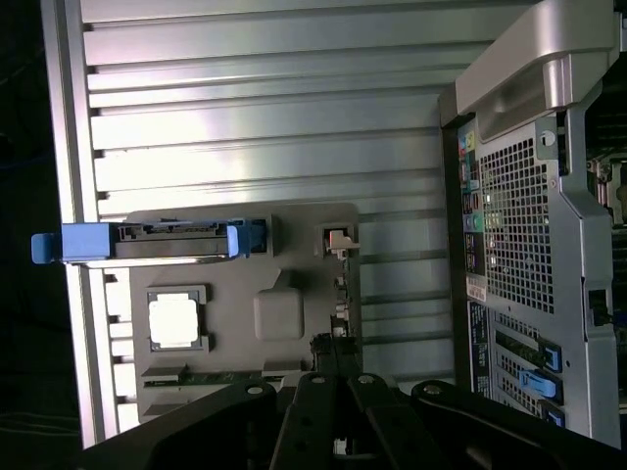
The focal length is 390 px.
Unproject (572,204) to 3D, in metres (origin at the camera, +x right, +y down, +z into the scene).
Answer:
(0.144, -0.020, 0.211)

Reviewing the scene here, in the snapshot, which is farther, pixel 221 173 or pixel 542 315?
pixel 221 173

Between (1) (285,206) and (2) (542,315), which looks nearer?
(2) (542,315)

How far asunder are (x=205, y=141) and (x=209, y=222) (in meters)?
0.175

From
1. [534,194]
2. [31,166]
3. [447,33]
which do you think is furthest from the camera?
[31,166]

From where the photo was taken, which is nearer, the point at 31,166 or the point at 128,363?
the point at 128,363

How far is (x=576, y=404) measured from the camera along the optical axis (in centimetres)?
21.7

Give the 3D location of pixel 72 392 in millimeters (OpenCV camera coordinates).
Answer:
(-754, 478, 1197)

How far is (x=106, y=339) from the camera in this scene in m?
0.372

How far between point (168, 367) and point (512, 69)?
366 mm

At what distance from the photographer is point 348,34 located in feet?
1.189

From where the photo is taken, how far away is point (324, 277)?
1.206 feet

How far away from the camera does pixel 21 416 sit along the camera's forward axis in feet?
3.970

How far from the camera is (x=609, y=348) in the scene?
0.206m

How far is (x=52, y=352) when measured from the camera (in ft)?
3.902

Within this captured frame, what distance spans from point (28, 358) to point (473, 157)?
1414 millimetres

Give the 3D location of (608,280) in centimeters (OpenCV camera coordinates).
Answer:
(16.0, 2.2, 20.5)

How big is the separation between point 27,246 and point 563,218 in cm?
141.0

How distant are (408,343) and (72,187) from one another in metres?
0.357

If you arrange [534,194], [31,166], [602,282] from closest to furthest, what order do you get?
1. [602,282]
2. [534,194]
3. [31,166]

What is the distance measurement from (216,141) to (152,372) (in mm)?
225

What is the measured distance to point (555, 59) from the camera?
20.8 centimetres

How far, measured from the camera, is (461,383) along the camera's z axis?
359 mm
